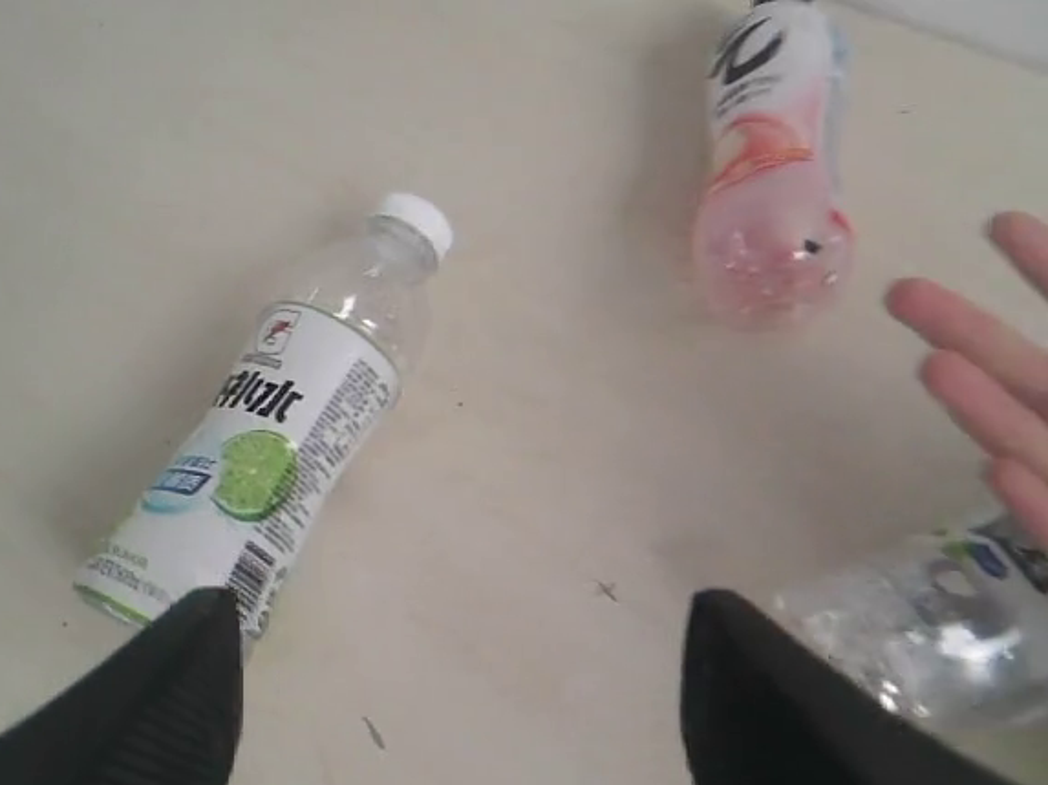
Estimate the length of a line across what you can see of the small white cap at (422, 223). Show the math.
Real span ≈ 3.5 cm
Opposite edges: (387, 197), (450, 243)
Span in the image = √((450 − 387)² + (243 − 197)²) = 78 px
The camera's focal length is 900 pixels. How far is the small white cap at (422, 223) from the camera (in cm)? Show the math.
Distance = focal length × real span / span in the image = 900 × 3.5 / 78 = 40.4 cm
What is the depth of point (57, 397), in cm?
43.3
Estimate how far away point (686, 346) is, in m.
0.410
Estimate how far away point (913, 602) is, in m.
0.278
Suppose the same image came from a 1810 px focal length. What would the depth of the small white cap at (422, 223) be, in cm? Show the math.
Distance = focal length × real span / span in the image = 1810 × 3.5 / 78 = 81.2 cm
